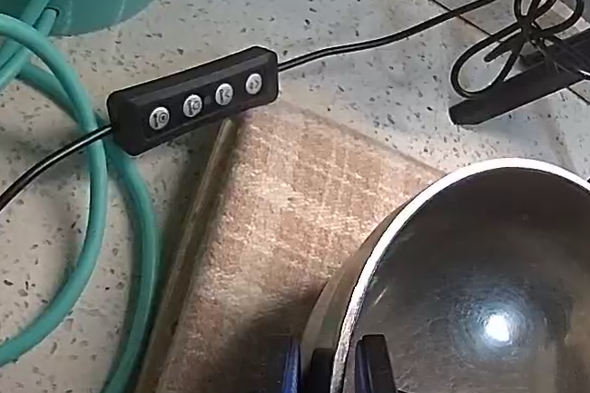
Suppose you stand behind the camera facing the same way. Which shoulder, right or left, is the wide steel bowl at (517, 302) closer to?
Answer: right
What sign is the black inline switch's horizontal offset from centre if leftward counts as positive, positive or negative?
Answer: positive
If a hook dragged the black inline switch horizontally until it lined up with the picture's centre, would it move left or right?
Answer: right
